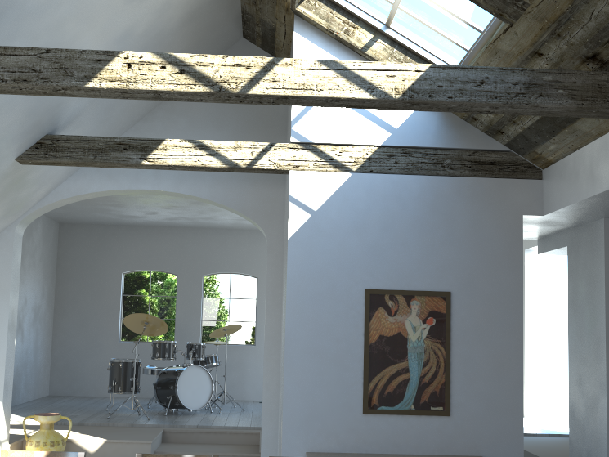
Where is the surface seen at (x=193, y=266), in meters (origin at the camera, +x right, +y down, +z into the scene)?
(-1.93, 0.67, 12.51)

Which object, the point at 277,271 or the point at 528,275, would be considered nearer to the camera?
the point at 277,271

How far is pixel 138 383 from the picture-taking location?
10.0m

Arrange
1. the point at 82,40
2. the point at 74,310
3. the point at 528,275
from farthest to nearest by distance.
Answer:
the point at 74,310 > the point at 528,275 > the point at 82,40

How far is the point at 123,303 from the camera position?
12.5 m

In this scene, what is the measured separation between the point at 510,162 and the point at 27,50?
4078 mm

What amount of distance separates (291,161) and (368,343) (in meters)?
1.70

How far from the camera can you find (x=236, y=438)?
8.74m

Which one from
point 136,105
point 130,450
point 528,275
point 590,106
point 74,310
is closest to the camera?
point 590,106

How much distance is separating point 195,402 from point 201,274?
3.02 meters

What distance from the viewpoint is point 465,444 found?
19.8ft

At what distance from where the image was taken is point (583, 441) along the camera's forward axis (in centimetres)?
656

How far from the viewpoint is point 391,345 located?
611 cm

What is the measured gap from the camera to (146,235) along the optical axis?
12.5m

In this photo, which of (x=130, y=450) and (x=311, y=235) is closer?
(x=311, y=235)

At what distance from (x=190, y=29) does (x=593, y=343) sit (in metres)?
4.57

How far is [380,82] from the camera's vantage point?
4.38 m

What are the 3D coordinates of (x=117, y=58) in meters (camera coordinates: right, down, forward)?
(-1.11, -1.00, 4.30)

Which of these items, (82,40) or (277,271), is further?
(277,271)

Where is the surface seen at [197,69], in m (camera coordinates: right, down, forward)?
(-0.63, -0.94, 4.32)

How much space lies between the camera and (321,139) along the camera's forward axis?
633 cm

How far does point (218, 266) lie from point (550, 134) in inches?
305

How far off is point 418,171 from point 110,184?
3.18m
